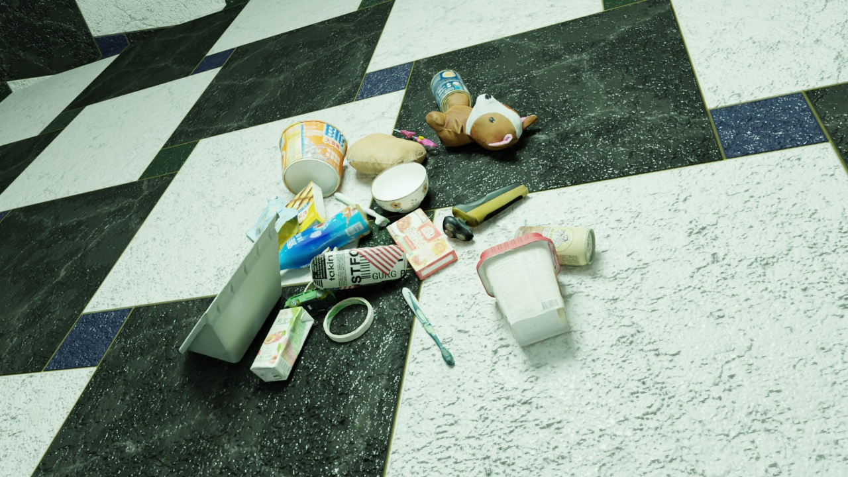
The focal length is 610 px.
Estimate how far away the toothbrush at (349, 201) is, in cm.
123.2
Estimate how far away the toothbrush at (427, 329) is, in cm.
94.6
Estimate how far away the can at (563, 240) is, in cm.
94.1
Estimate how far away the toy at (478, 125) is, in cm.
122.2
